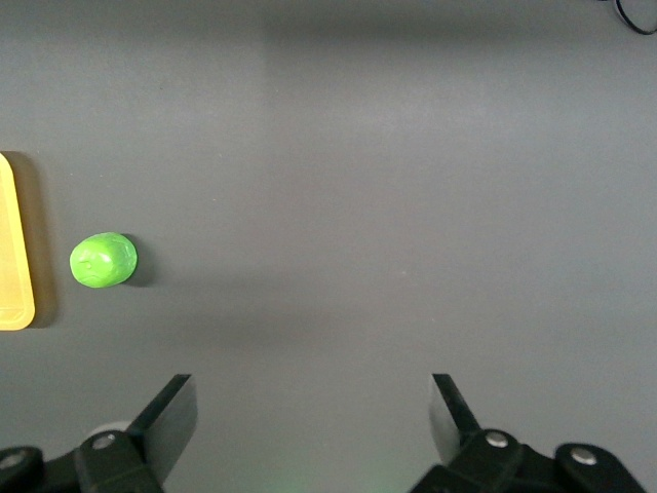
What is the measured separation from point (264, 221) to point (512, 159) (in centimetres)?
35.7

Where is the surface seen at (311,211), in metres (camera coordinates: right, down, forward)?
(-0.028, -0.053, 0.565)

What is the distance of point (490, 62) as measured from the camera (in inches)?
20.53

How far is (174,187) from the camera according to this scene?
564 millimetres

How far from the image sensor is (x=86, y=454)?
103 millimetres

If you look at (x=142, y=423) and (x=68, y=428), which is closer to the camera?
(x=142, y=423)

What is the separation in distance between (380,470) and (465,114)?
56.2 cm

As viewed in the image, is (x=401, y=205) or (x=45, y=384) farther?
(x=45, y=384)

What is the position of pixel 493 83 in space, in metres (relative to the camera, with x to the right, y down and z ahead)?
(0.216, -0.219, 0.527)

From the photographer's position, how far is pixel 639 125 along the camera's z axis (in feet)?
1.742

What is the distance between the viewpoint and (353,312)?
0.592 metres

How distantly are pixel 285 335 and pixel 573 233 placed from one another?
17.40 inches

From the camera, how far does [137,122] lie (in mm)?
549

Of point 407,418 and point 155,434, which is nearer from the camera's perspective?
point 155,434

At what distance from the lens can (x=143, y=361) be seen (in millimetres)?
615

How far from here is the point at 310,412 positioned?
0.624 metres

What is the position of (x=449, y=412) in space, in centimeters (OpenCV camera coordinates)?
(3.6, 5.0, 12.1)

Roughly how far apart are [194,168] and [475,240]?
1.351 ft

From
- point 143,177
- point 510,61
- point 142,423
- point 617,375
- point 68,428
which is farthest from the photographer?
point 68,428

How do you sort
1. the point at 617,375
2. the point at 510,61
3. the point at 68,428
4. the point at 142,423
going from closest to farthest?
the point at 142,423, the point at 510,61, the point at 617,375, the point at 68,428

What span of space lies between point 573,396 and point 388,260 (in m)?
0.362

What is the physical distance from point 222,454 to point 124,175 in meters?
0.462

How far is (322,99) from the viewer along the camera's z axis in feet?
1.759
